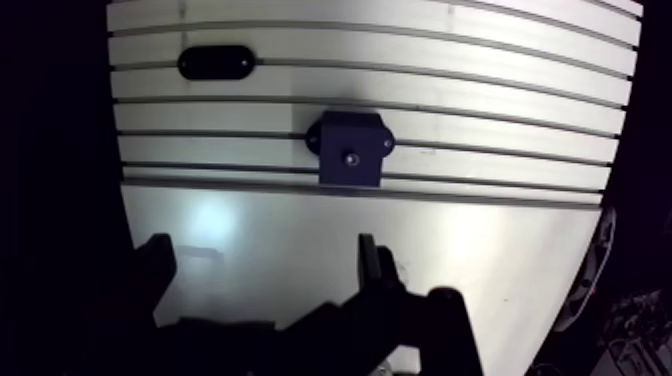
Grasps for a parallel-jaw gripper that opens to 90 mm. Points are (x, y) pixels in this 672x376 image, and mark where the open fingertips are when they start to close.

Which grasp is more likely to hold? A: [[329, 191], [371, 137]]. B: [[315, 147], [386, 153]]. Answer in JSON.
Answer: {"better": "B", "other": "finger_hits_object"}

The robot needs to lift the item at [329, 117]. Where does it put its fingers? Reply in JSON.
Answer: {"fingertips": [[314, 146], [387, 151]]}

